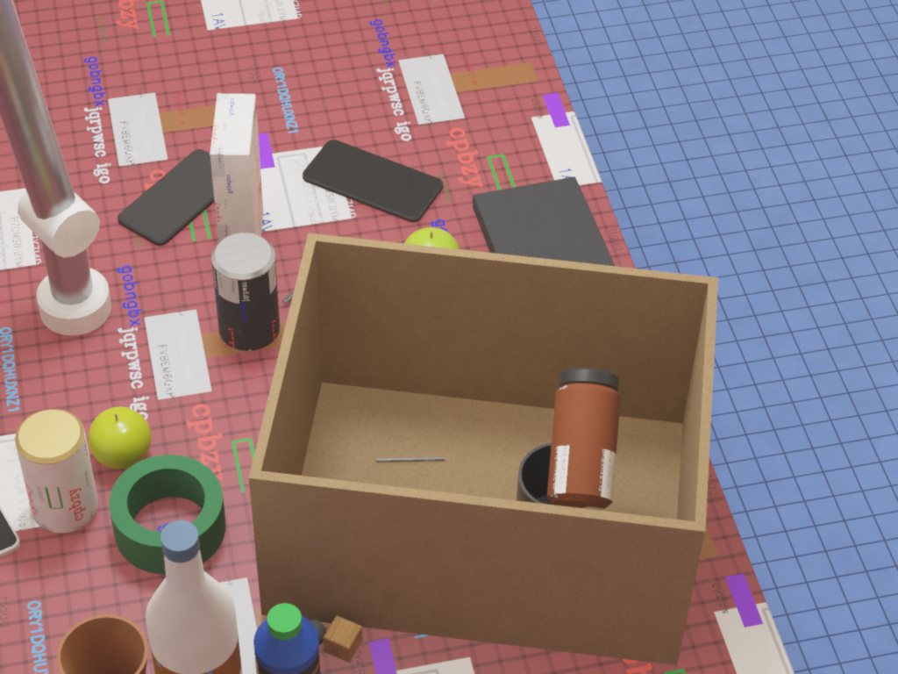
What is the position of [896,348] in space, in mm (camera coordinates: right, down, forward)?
(700, 19, 3049)

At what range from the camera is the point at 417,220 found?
2.220 metres

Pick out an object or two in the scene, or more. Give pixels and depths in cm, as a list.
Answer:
- can (245, 291): 201.3 cm

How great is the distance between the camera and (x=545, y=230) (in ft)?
7.174

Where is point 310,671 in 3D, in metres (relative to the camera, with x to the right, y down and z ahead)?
(-0.125, 0.303, 1.763)

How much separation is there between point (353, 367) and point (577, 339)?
243 mm

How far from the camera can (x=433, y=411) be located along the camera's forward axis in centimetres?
203.9

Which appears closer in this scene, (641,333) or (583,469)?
(583,469)

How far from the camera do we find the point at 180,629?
162.1 cm

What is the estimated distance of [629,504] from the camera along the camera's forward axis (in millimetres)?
1966

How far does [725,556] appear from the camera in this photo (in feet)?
6.334

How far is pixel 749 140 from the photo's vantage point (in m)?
3.350

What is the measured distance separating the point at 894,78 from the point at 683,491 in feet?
5.815

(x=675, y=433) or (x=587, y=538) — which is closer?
(x=587, y=538)

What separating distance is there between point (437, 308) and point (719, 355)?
3.831ft

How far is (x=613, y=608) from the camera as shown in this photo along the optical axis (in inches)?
70.44

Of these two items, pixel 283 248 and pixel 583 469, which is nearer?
pixel 583 469

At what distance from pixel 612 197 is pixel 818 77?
0.492 m
